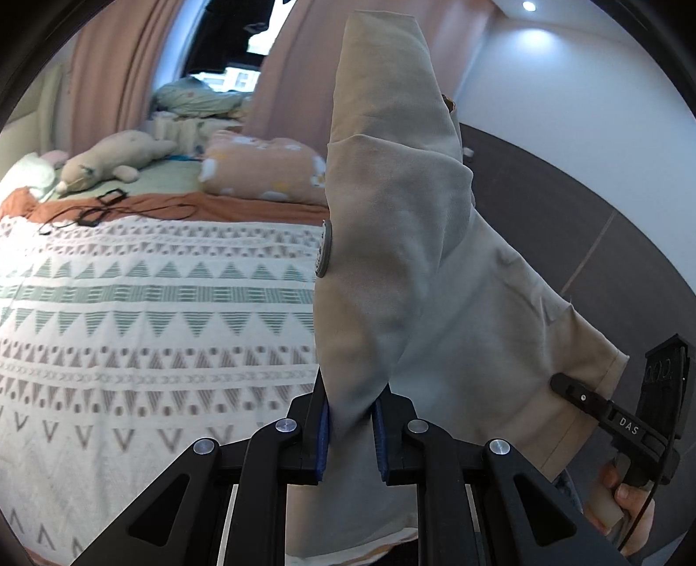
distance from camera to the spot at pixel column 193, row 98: 1174 millimetres
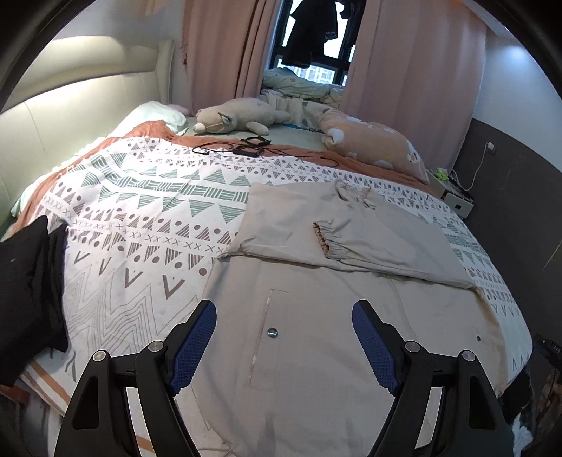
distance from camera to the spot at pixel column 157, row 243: 375 millimetres
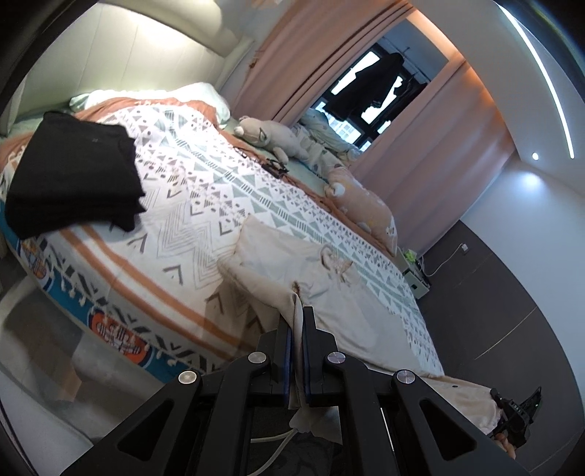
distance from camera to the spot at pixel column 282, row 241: 621 millimetres
